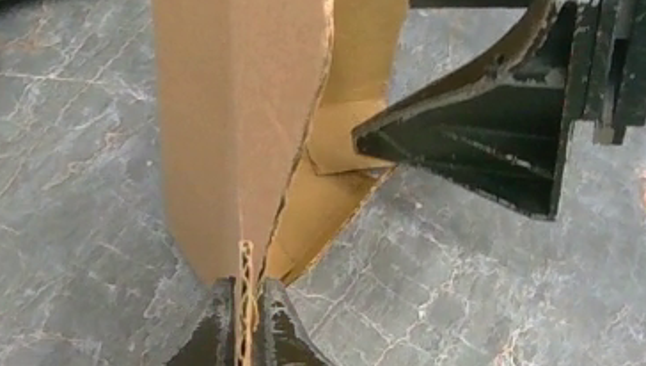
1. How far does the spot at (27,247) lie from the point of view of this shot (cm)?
31.5cm
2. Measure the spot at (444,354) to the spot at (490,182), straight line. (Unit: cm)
8.6cm
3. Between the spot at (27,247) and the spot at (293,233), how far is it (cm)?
11.4cm
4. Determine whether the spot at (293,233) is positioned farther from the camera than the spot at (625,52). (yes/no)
Yes
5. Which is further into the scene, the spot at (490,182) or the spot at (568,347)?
The spot at (568,347)
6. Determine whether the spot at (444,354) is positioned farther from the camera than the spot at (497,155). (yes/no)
Yes
